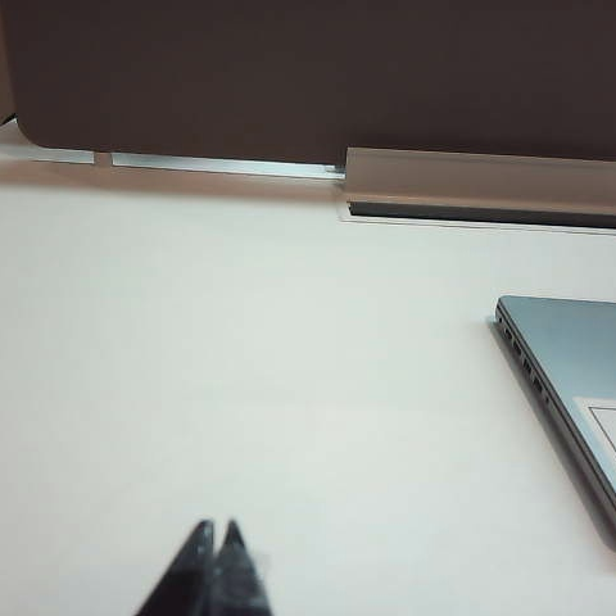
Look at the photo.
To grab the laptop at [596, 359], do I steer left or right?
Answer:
Right.
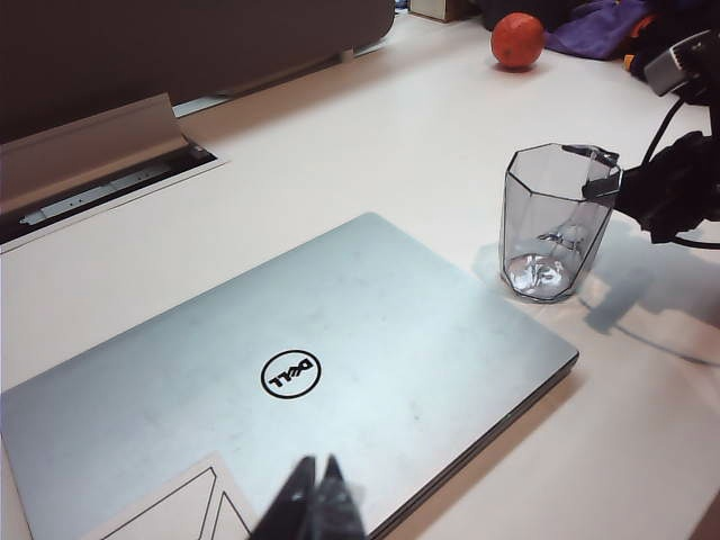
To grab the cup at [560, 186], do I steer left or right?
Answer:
Right.
